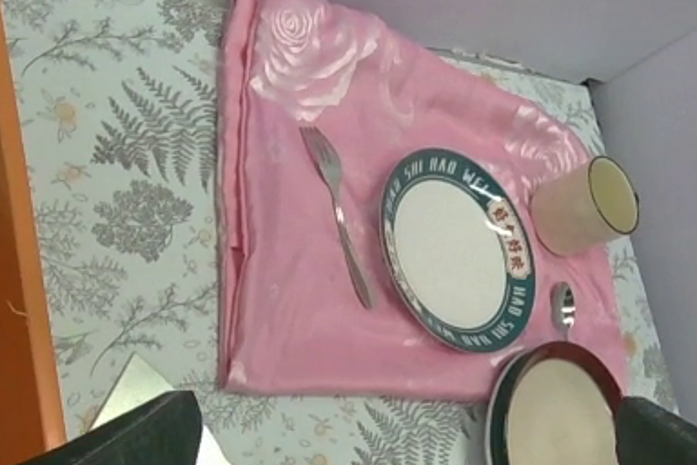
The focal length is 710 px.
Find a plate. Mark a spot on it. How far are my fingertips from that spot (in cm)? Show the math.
Where the fingertips would meet: at (405, 410), depth ≈ 14.9 cm
Plate: at (456, 246), depth ≈ 68.4 cm
Forward = object depth − fingertip depth = 68.4 − 14.9 = 53.5 cm
Right of the fingertips ≈ 4.4 cm
Down from the fingertips ≈ -9.3 cm
Distance = √(forward² + right² + down²) = √(53.5² + 4.4² + (-9.3)²) = 54.5 cm
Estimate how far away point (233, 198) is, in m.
0.532
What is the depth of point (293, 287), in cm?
54.8
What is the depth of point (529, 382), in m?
0.678
